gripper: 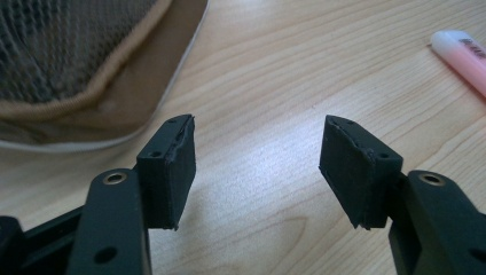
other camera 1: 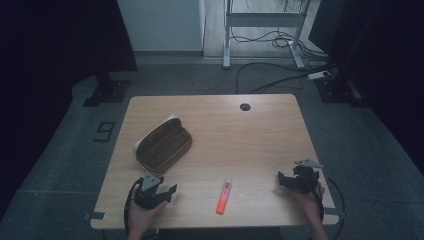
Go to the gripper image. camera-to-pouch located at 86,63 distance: 10.9 cm
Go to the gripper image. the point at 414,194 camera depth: 6.4 cm
